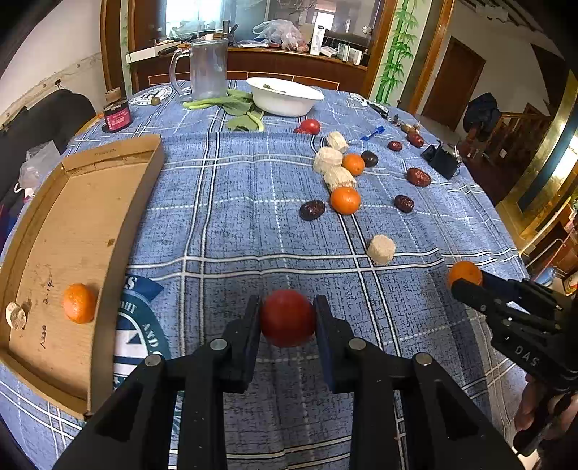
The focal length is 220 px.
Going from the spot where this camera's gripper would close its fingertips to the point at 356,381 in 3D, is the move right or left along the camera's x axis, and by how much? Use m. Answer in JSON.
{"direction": "right", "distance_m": 0.023}

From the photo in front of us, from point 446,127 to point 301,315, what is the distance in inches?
210.10

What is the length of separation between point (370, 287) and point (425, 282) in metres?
0.069

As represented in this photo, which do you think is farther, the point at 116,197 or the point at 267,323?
the point at 116,197

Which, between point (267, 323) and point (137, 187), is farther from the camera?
point (137, 187)

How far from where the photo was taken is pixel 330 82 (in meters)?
0.774

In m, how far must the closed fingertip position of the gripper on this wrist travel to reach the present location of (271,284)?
0.047

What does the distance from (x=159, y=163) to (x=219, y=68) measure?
0.270 metres

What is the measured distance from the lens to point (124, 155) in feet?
0.752

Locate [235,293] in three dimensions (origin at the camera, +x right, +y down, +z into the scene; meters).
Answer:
(-0.041, 0.039, 0.167)

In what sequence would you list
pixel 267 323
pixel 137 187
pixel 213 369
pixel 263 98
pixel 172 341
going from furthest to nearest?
pixel 263 98 > pixel 137 187 > pixel 172 341 > pixel 267 323 > pixel 213 369

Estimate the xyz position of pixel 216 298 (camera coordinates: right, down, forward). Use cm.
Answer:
(-5.5, 4.3, 16.2)

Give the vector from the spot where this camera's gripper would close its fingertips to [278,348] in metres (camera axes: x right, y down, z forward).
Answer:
(-0.007, 0.040, 0.015)

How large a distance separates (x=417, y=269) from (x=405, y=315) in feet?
0.192

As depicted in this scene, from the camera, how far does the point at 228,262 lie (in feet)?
0.597

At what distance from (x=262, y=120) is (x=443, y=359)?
1.411ft

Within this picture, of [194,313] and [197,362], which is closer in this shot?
[197,362]

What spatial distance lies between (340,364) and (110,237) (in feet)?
0.758

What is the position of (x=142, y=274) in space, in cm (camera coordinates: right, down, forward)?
(-12.7, 2.7, 16.3)

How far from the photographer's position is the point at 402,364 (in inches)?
2.56

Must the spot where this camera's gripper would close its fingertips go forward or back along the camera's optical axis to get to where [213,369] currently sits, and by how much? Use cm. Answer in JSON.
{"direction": "back", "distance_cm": 6.8}

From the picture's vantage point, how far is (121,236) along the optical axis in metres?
0.147

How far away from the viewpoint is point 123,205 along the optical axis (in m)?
0.199

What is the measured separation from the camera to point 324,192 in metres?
0.256

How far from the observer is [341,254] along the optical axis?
0.672 ft

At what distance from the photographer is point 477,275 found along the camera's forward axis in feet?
0.462

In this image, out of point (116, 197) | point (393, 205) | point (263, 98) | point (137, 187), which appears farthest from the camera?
point (263, 98)
